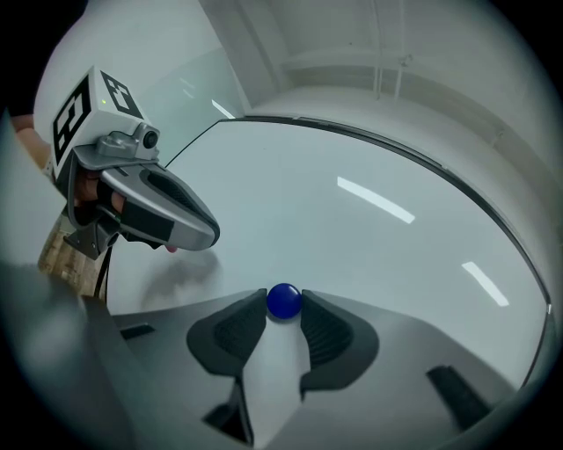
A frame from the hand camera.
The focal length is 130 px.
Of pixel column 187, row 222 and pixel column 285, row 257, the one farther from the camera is pixel column 285, row 257.
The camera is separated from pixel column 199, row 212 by 11.2 cm.
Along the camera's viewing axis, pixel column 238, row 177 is 21.8 cm out.
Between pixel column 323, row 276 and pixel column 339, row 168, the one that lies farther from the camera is pixel column 339, row 168.
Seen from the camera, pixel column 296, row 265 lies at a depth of 12.5 cm.
